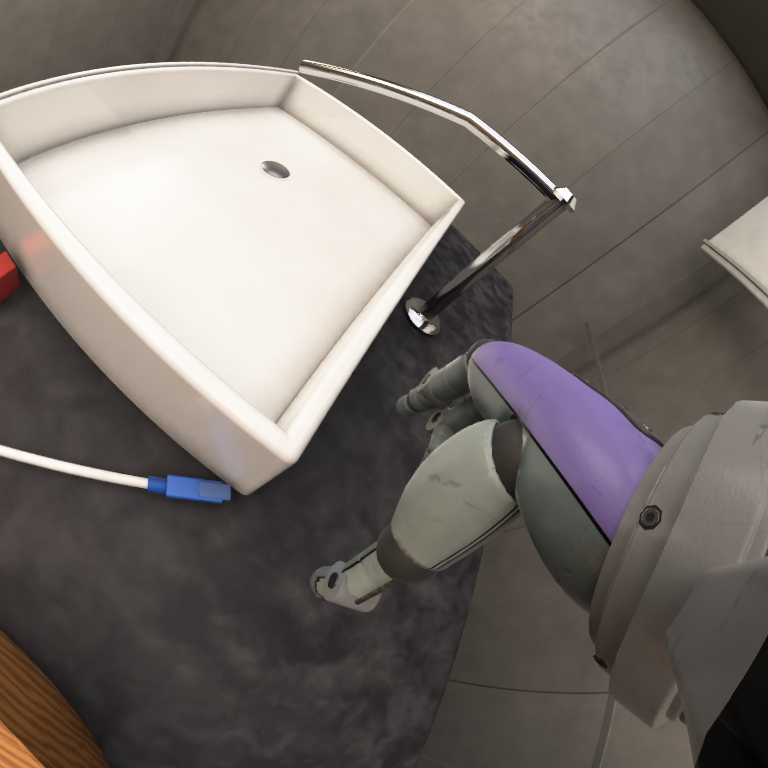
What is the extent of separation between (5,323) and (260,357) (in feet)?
0.869

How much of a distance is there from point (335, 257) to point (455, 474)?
0.429 meters

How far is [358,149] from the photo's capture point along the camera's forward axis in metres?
0.652

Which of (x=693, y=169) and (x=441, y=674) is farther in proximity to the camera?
(x=693, y=169)

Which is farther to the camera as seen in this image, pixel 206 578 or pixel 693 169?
pixel 693 169

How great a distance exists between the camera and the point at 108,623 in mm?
141

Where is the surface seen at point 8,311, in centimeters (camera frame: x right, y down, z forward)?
(-34.1, -6.6, 16.8)

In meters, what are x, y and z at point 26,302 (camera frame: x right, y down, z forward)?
(-0.330, -0.075, 0.183)

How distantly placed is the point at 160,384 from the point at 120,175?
13.38 inches

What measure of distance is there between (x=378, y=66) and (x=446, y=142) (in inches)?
19.22

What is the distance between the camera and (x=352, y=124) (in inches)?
24.13

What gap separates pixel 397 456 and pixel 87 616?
0.341 meters

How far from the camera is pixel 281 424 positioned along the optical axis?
0.241 metres

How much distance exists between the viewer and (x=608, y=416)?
6.4 cm

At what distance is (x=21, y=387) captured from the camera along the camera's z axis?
164mm

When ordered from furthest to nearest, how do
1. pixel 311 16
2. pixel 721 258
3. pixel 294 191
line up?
pixel 311 16
pixel 721 258
pixel 294 191

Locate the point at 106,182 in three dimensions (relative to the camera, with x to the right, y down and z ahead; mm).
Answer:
(-337, -245, 265)

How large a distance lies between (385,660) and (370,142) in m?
0.891

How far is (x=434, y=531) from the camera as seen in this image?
83mm

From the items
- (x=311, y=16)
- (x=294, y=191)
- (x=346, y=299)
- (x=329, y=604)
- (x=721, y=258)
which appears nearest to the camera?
(x=329, y=604)

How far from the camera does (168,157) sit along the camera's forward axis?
342 mm

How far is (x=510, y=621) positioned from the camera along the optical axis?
1.031 metres
